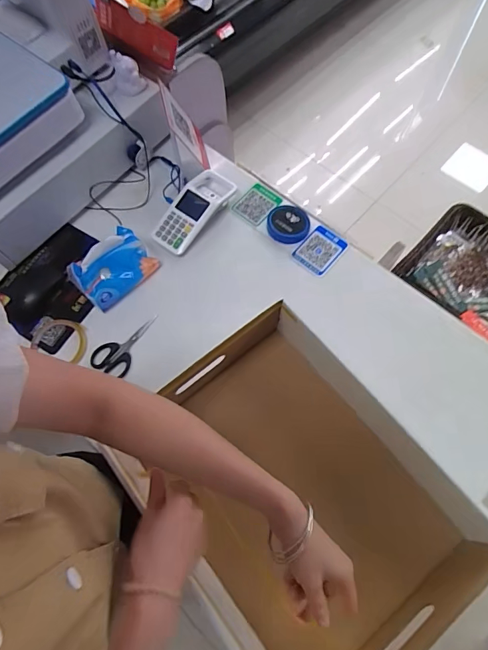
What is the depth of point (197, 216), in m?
0.725
